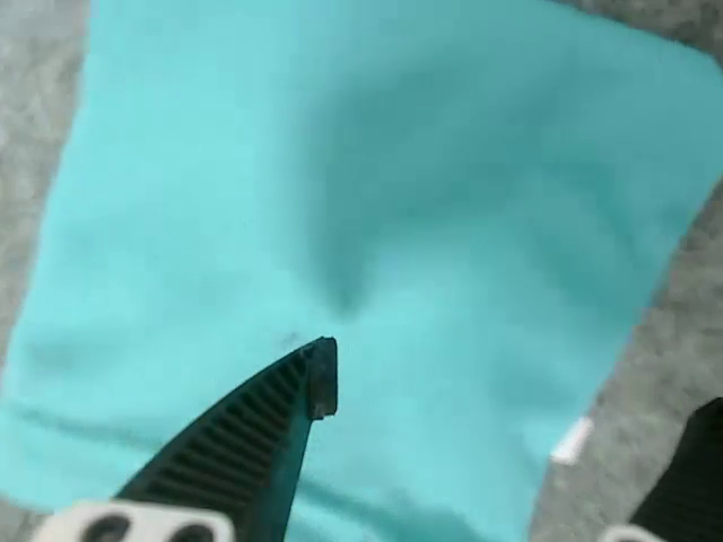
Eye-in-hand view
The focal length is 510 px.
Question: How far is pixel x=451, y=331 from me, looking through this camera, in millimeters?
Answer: around 153 millimeters

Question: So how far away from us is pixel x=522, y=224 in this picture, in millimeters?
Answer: around 142 millimeters

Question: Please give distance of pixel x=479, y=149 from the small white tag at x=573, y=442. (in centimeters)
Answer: around 9.5 centimeters

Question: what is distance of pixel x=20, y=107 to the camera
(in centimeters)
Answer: around 15.1 centimeters

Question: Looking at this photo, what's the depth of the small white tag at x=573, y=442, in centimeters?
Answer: around 15.9 centimeters

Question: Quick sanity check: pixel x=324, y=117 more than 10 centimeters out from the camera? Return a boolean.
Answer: true

